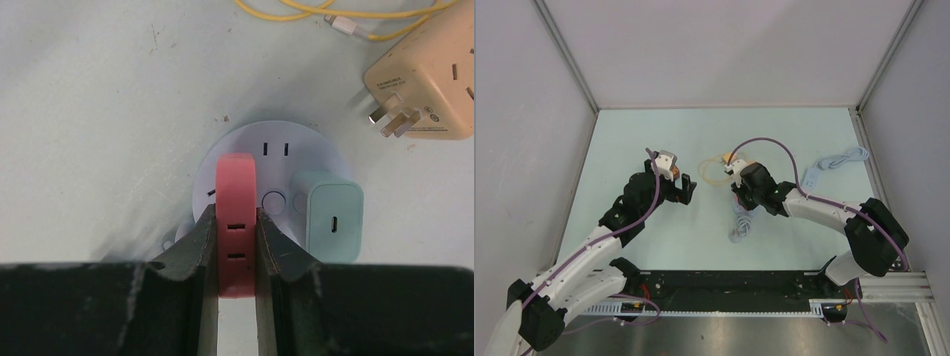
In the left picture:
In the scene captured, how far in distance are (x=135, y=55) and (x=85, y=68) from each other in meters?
0.034

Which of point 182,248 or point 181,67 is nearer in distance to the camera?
point 182,248

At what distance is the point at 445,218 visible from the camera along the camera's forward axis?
0.215 meters

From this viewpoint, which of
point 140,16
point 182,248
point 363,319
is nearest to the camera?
point 363,319

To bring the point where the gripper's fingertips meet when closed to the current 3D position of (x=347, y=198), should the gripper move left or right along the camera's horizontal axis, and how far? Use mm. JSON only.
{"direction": "right", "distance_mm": 52}

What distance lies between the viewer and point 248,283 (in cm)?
12.4

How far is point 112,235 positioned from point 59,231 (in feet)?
0.124

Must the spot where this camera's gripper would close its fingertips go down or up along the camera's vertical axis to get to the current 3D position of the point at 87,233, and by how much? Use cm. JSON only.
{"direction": "down", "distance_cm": 2.1}

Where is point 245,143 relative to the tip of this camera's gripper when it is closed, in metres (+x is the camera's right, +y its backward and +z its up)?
(0.005, -0.023, 0.039)

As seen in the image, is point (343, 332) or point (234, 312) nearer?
point (343, 332)

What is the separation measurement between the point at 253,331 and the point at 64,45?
243mm

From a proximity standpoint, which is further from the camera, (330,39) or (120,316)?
(330,39)

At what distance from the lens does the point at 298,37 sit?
0.191 metres

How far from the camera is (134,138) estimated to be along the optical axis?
7.75 inches

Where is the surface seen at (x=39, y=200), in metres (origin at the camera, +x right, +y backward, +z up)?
(-0.141, -0.201, -0.014)

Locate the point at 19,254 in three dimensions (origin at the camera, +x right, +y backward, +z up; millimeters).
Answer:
(-159, -206, -53)

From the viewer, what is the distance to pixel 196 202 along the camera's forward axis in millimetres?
176

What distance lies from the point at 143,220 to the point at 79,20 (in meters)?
0.137

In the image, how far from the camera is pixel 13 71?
187 millimetres

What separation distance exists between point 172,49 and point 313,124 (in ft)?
0.352

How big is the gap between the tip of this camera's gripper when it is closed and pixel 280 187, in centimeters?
3.9

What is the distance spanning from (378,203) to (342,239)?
0.089 m

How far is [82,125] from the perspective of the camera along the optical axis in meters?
0.194

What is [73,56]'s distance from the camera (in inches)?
7.37

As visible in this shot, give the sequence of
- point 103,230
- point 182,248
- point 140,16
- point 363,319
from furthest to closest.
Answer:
point 103,230
point 140,16
point 182,248
point 363,319

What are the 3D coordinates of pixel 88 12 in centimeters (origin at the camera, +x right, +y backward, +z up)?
(-9.7, -18.3, 10.7)

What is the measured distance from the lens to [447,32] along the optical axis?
14.1 cm
